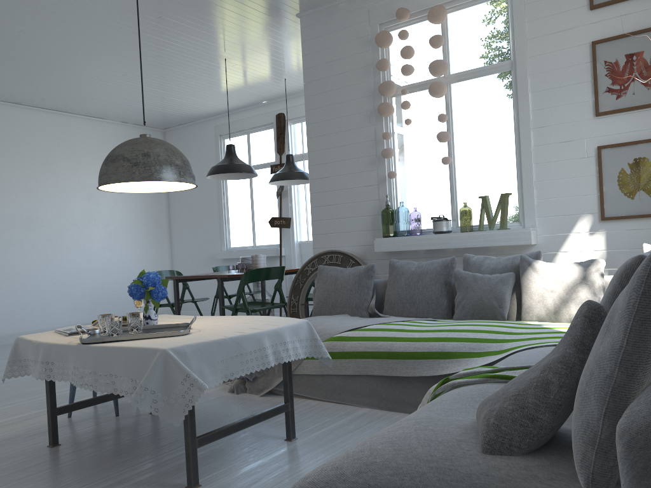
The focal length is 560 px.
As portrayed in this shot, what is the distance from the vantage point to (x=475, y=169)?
5059 millimetres

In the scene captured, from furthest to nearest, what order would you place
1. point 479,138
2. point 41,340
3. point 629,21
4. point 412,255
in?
point 412,255, point 479,138, point 629,21, point 41,340

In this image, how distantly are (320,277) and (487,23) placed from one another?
8.88 ft

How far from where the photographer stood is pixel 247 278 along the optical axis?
5.89 metres

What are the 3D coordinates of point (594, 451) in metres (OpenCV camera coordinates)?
(0.60, 0.44, 1.25)

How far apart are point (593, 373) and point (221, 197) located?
9285 millimetres

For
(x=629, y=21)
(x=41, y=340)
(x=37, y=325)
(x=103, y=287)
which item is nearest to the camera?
(x=41, y=340)

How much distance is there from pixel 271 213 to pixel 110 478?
6.86 metres

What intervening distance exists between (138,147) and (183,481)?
1.87m

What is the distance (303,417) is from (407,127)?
2.97m

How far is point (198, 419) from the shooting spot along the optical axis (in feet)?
13.0

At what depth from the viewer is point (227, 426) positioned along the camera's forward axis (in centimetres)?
299

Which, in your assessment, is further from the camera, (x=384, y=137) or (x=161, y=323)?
(x=384, y=137)

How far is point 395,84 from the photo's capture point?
5355 millimetres

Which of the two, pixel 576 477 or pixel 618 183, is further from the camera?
pixel 618 183

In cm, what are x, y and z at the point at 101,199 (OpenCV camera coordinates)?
(-392, -96, 986)

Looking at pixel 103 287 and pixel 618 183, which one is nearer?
pixel 618 183

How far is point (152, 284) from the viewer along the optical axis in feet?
11.2

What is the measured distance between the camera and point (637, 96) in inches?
166

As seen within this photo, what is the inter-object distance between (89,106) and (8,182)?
1730 millimetres

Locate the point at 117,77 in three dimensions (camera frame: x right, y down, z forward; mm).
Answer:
(-2851, -2433, 7743)

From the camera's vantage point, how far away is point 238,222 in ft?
32.9

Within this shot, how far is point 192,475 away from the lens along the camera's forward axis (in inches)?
109
